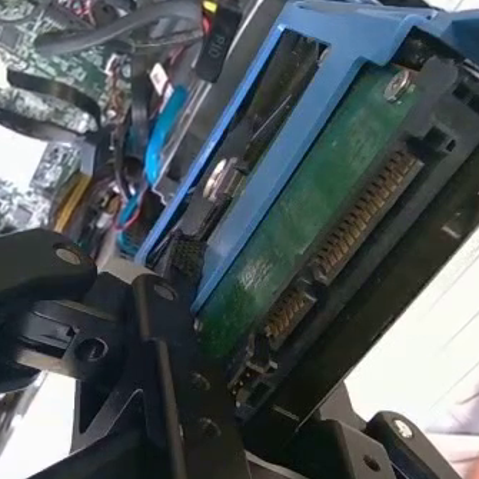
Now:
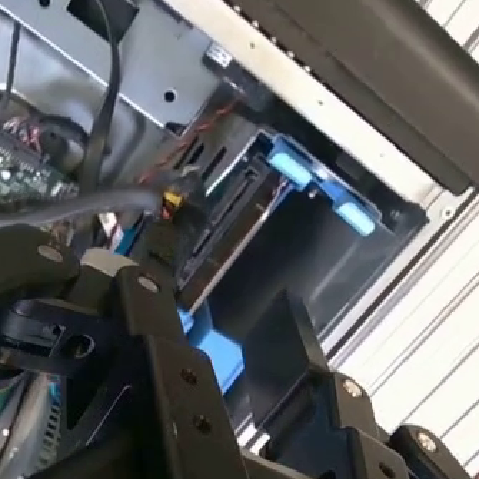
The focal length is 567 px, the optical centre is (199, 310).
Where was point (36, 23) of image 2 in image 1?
out of view
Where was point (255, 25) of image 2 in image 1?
out of view
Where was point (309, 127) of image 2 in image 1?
out of view
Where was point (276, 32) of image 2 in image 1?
out of view
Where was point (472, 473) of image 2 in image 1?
out of view
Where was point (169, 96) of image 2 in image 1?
out of view
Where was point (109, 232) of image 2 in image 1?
[161, 90]
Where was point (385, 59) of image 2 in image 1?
out of view
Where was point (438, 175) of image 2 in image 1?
out of view
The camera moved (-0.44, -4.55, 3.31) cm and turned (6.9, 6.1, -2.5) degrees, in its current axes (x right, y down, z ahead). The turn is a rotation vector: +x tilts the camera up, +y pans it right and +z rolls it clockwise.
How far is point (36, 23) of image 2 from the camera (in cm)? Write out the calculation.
Same point in image 1: out of view, so can't triangulate
Depth by eye ~ 22.5 cm
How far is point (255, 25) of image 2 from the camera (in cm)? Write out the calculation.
Same point in image 1: out of view, so can't triangulate
Depth by eye ~ 17.0 cm
